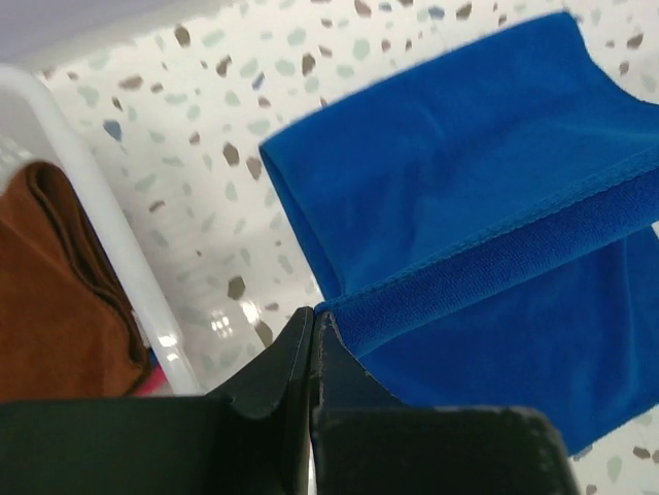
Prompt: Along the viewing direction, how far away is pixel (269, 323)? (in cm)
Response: Approximately 32.2 centimeters

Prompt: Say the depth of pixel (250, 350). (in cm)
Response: Approximately 31.9 centimeters

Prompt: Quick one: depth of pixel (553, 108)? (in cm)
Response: Approximately 34.7 centimeters

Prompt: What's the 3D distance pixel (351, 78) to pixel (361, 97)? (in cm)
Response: Approximately 2.3 centimeters

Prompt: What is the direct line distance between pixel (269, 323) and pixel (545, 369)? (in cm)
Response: Approximately 22.4 centimeters

